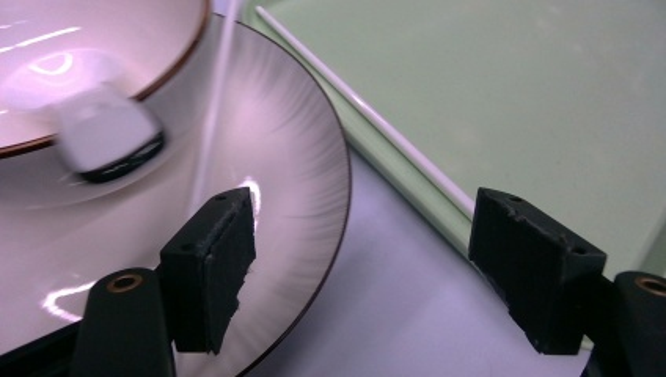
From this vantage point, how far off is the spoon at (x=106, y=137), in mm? 65
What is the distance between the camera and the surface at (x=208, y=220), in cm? 7.6
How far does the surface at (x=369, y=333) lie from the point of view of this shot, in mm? 145
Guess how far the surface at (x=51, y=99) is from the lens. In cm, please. 13.8
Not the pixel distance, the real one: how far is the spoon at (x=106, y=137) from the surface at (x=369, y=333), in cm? 12.3
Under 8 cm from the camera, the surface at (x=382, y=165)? No.
